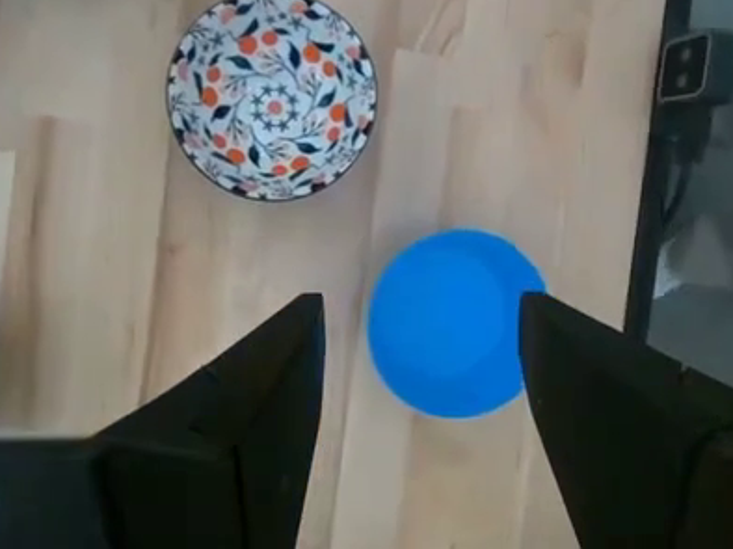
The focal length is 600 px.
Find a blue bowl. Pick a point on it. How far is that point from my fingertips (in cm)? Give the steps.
Where the fingertips would meet: at (427, 325), depth: about 11.0 cm
Blue bowl: at (458, 322), depth: about 42.0 cm
Ahead = object depth - fingertip depth = 42.0 - 11.0 = 31.0 cm
Right of the fingertips: about 5.1 cm
Down from the fingertips: about 5.3 cm
Distance = sqrt(ahead^2 + right^2 + down^2) = sqrt(31.0^2 + 5.1^2 + 5.3^2) = 31.9 cm
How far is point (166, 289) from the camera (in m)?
0.40
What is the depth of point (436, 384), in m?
0.40
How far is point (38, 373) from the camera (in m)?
0.39
